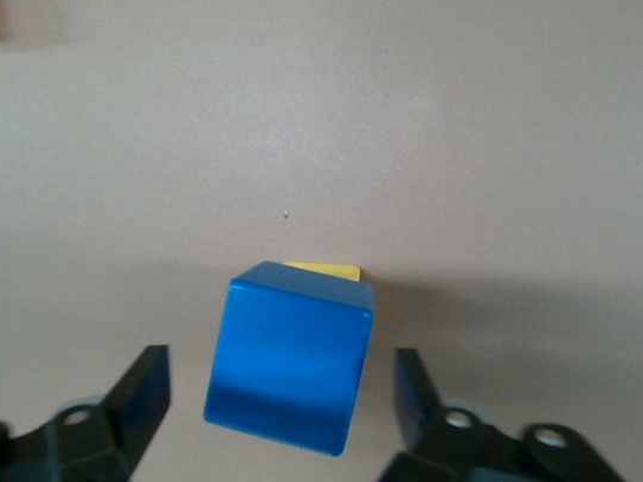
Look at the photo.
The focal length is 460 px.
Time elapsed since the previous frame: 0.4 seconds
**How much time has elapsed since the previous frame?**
The time elapsed since the previous frame is 0.4 seconds.

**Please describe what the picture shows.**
The picture shows a blue block with a yellow object partly visible behind it, on a pale surface between the black fingers of a gripper.

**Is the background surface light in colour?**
Yes, the background surface is light in colour.

**What's the straight-line gap from fingertip to the blue block at 290,370? (Unit: mm) Number only.**
6

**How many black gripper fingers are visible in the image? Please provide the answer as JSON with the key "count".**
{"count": 2}

